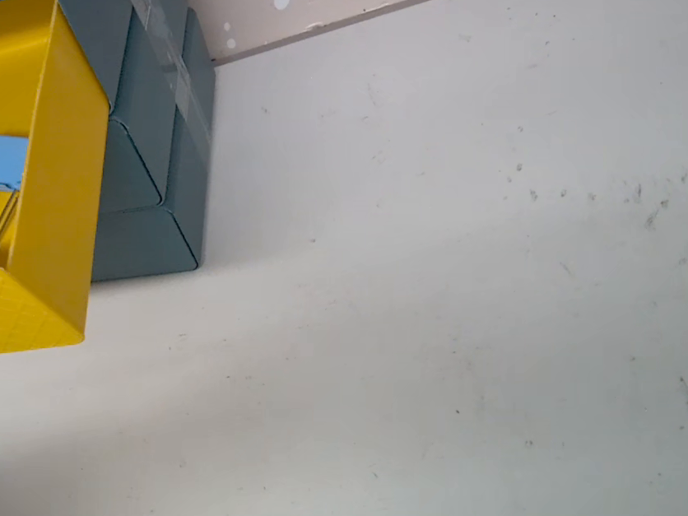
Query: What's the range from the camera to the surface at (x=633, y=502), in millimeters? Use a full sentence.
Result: The estimated depth of the surface at (x=633, y=502) from the camera is 318 millimeters.
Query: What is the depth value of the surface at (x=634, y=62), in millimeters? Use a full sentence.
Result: From the viewpoint of this photo, the surface at (x=634, y=62) is 482 millimeters away.
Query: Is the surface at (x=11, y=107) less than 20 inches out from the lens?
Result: Yes.
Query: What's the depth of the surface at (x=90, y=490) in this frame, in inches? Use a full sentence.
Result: Along the camera's viewing axis, the surface at (x=90, y=490) is 13.0 inches out.
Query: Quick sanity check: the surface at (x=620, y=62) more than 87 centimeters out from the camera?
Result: No.
